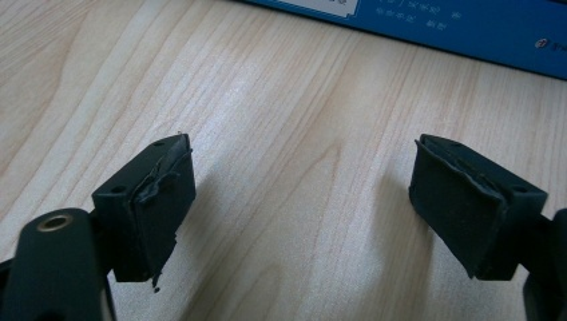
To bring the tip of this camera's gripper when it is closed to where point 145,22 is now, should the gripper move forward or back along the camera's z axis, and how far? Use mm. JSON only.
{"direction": "forward", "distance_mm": 23}

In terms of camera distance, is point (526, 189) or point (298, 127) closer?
point (526, 189)

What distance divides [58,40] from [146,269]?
125 millimetres

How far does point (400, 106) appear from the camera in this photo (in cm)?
11.6

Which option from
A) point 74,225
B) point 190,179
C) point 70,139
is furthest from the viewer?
point 70,139

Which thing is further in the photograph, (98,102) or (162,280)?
(98,102)

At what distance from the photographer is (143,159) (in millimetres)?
74

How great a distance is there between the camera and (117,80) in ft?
0.397

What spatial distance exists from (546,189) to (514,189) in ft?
0.197

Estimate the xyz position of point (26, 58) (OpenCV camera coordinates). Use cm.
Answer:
(-11.2, -4.5, 12.6)

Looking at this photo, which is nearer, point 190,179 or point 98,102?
point 190,179

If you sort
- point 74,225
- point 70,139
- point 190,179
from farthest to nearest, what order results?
point 70,139 > point 190,179 > point 74,225

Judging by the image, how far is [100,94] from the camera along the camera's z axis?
0.118 m

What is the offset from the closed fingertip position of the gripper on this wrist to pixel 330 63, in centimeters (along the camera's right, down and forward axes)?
(1.1, -4.9, 1.3)

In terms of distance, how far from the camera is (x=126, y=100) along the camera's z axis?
117mm

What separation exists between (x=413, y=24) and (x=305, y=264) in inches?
4.23

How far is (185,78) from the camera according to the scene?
0.399 ft

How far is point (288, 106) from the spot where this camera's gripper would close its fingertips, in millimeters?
30

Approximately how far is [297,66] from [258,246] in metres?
0.077

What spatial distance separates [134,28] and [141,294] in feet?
0.378

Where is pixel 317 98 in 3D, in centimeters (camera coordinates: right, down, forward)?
(1.4, -2.5, 11.8)

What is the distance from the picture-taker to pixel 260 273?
9.0 centimetres

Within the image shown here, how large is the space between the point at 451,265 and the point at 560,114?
8.2cm

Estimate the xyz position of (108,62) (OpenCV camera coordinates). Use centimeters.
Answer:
(-7.5, -4.3, 12.5)

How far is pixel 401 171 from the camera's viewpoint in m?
0.104

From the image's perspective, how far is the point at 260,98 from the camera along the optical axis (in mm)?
118

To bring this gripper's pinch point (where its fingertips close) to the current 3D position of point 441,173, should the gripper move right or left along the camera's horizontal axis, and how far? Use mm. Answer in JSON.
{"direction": "right", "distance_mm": 32}
